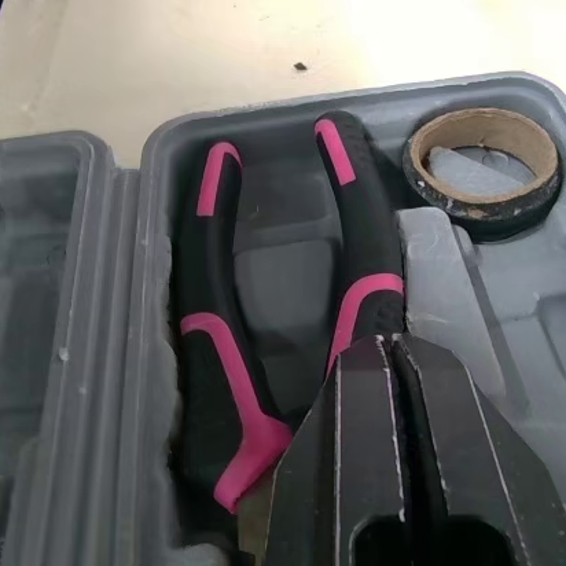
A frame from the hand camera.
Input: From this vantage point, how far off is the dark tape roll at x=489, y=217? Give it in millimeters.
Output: Roughly 131mm.
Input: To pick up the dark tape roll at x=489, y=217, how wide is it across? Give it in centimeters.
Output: I'd estimate 4.0cm.
